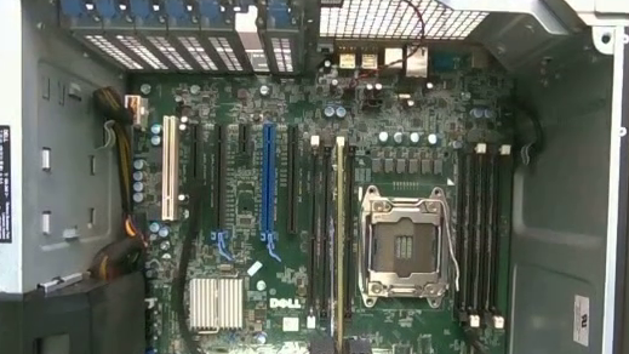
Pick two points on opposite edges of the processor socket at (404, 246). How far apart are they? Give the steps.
Real size ≈ 8.4 cm
Edges: (403, 297), (405, 197)
Apparent size = √((405 − 403)² + (297 − 197)²) = 100 px
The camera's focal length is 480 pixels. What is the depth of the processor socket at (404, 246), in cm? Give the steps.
Distance from the camera = focal length × real size / apparent size = 480 × 8.4 / 100 = 40.3 cm
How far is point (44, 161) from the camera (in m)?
0.282
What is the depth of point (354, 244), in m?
0.405
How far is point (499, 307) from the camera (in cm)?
40.6
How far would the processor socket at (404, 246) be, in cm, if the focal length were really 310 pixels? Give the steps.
Distance from the camera = focal length × real size / apparent size = 310 × 8.4 / 100 = 26.0 cm
